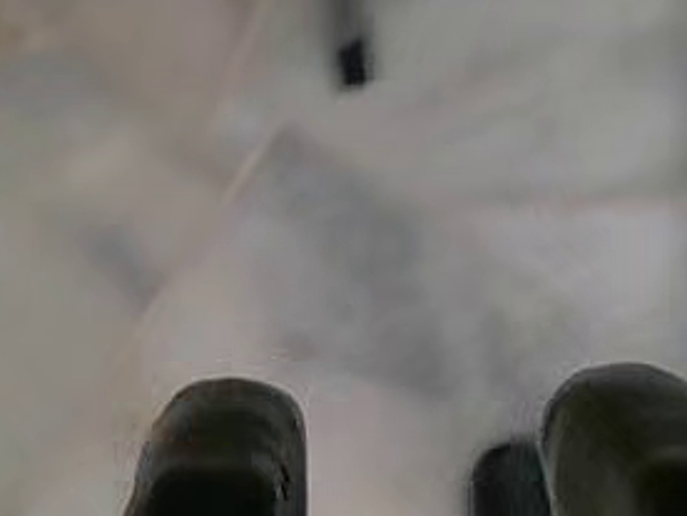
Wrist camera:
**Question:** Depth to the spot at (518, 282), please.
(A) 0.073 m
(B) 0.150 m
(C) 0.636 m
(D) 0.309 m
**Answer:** C

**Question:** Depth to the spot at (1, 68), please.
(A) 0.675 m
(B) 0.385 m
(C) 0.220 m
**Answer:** A

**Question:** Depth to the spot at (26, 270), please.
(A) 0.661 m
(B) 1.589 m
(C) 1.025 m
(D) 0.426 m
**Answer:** A

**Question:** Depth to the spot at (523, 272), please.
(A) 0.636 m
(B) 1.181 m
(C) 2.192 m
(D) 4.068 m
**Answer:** A

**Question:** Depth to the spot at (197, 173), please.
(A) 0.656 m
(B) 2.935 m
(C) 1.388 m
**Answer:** A

